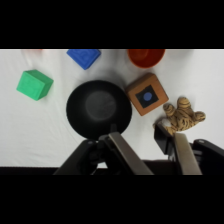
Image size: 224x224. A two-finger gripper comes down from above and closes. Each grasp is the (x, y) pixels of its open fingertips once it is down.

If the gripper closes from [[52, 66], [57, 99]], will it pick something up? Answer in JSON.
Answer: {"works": false, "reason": "slips"}

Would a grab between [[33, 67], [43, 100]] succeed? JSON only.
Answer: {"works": true}

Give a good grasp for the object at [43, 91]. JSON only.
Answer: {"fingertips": [[32, 67], [40, 100]]}

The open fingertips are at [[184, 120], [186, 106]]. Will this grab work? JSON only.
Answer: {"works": false, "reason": "slips"}

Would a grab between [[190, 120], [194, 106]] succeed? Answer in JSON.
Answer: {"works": true}

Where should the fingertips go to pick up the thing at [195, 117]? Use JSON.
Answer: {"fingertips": [[188, 121], [200, 106]]}

